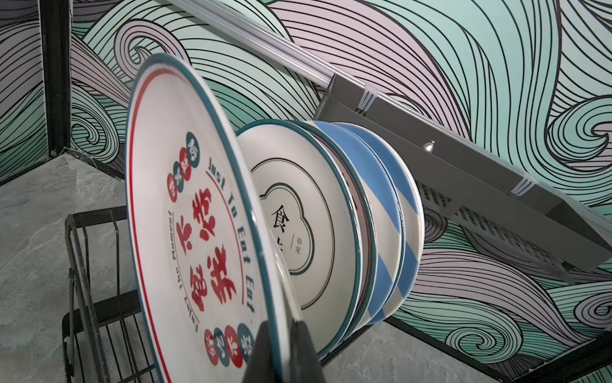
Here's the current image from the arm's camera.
Is point 214,40 more than 31 cm from where the picture was taken? Yes
hey which is further back, point 161,381 or point 581,17
Answer in a sentence. That's point 581,17.
If you measured from the camera, would point 460,372 or point 504,138 be closer? Answer in a sentence. Point 504,138 is closer.
If I'm looking through this camera, how far away is point 552,54? Tell me briefly. Estimated at 41.2 cm.
Is the gap between the camera and point 269,65 smaller than 100 cm? Yes
Measure how far point 214,40 and point 460,372 are from each other. Tell me briefly. 80.2 cm
